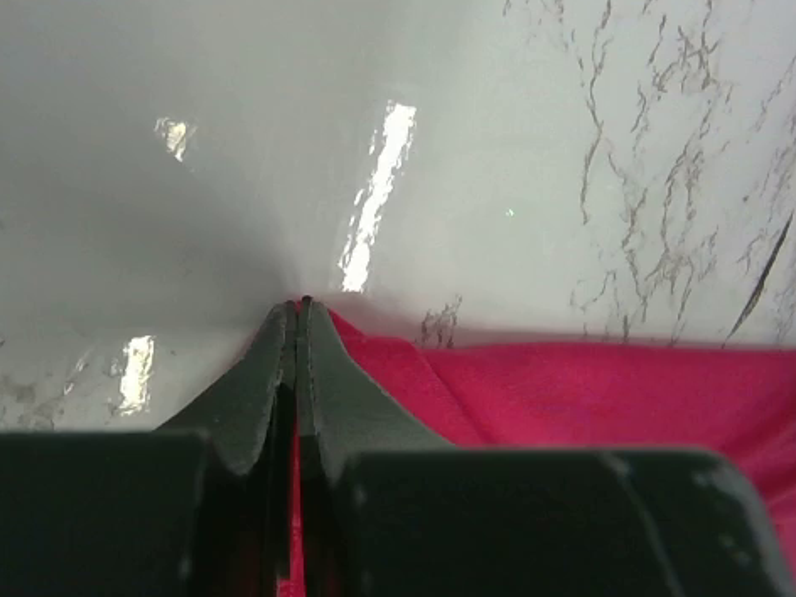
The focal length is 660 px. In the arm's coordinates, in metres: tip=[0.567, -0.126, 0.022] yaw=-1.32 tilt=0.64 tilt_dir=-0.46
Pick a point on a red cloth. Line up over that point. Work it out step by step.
Red cloth: at (749, 403)
Spot straight below the gripper: (285, 308)
Gap right in the image ~ 0.204 m
Gap up in the image ~ -0.095 m
Image right, in the arm's axes = (cos(yaw), sin(yaw)) = (cos(-1.32), sin(-1.32)) = (0.248, -0.969)
Image up, in the arm's axes = (-sin(yaw), cos(yaw)) = (0.969, 0.248)
Move = gap right * image right + gap up * image up = 0.204 * (0.248, -0.969) + (-0.095) * (0.969, 0.248) = (-0.041, -0.221) m
New position = tip + move = (0.567, -0.126) + (-0.041, -0.221) = (0.526, -0.347) m
Distance to move = sqrt((-0.041)**2 + (-0.221)**2) = 0.225 m
Lined up already (within 0.02 m)? 0.225 >= 0.02, so no
